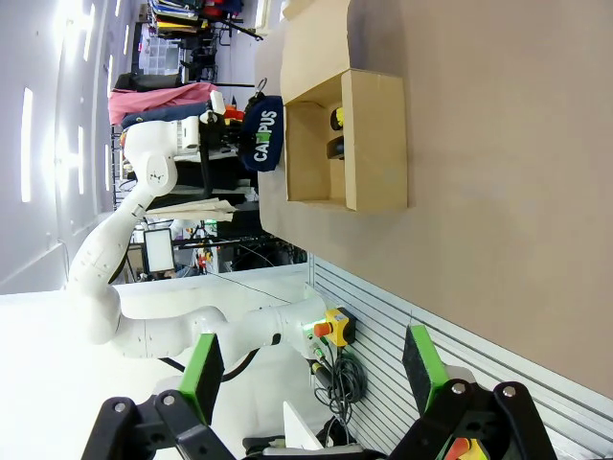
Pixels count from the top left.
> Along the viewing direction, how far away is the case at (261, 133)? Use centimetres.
82.2cm
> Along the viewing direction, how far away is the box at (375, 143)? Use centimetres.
41.9cm
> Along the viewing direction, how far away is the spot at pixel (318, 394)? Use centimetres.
113.9cm
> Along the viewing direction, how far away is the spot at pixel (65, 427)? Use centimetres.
162.2cm
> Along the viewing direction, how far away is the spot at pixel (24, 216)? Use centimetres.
251.6cm
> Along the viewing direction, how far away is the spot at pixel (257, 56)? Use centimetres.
100.8cm
